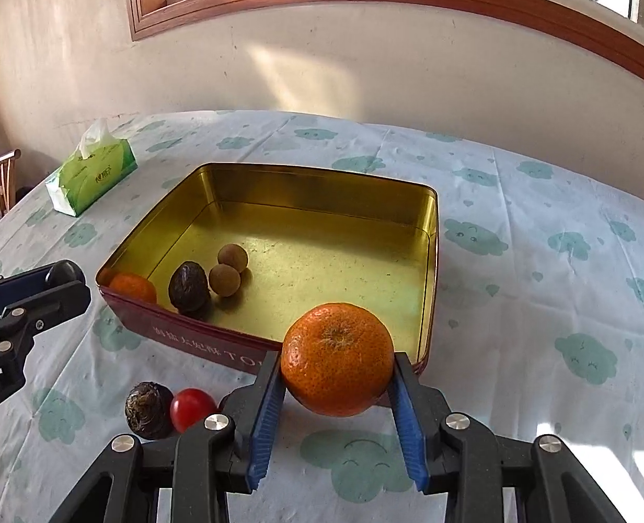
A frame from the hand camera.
Point (311, 293) farther than point (294, 511) by? 112 millimeters
Which one is less deep in the scene, point (519, 70) or point (397, 480)? point (397, 480)
Calculate the distance from point (491, 369) to point (445, 252). 118 millimeters
Depth to point (491, 369), please. 188 millimeters
